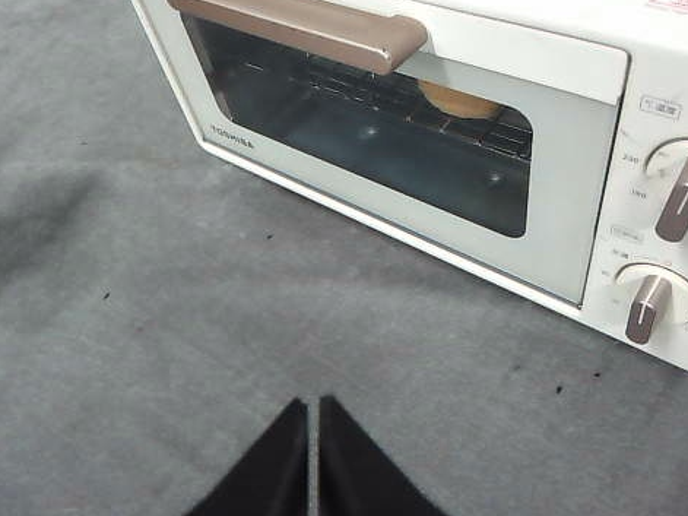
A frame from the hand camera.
Does the spot at pixel 46,164 fall at a range of less than 13 inches from the camera? Return a boolean.
Answer: False
Does the spot at pixel 665,298 fall at a range of less than 20 inches from the camera? Return a boolean.
Answer: True
Does the spot at pixel 157,358 fall at a range of less than 7 inches from the camera? Return a boolean.
Answer: False
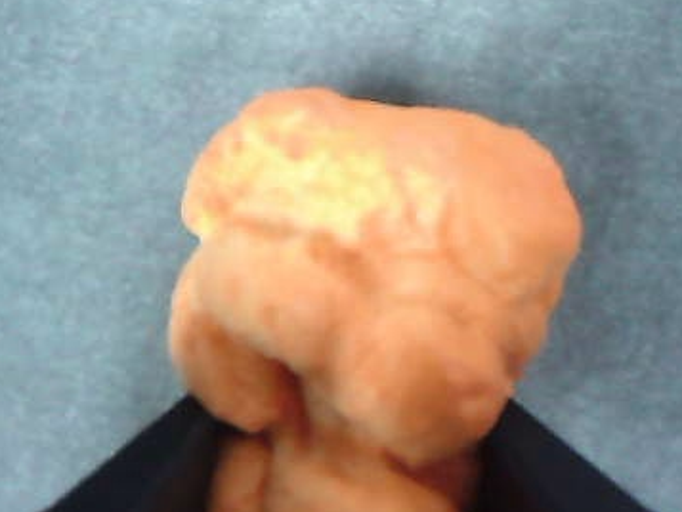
Does the spot at pixel 453,360 fall at a range of less than 2 inches from the camera? Return a boolean.
Answer: False
Does the bread seen at 373,281 fall at a range of less than 9.2 inches from the camera? Return a boolean.
Answer: True
Does the spot at pixel 125,325 fall at a range of less than 4 inches from the camera? Return a boolean.
Answer: False
